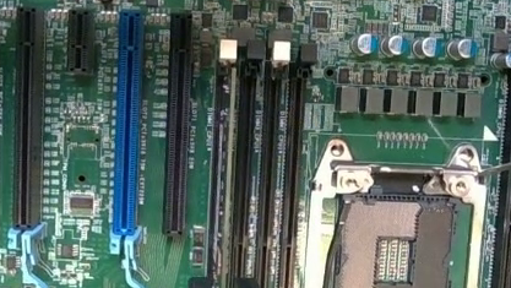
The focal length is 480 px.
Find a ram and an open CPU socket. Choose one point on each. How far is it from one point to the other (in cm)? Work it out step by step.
Ram: pixel (226, 180), depth ≈ 20.3 cm
Open CPU socket: pixel (397, 240), depth ≈ 20.7 cm
Offset in the image plane ≈ 7.9 cm
Depth offset = 20.7 - 20.3 = 0.4 cm
Total distance = √(offset in the image plane² + depth offset²) = √(7.9² + 0.4²) = 7.9 cm
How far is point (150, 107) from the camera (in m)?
0.203
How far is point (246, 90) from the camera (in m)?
0.201
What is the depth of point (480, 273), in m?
0.209
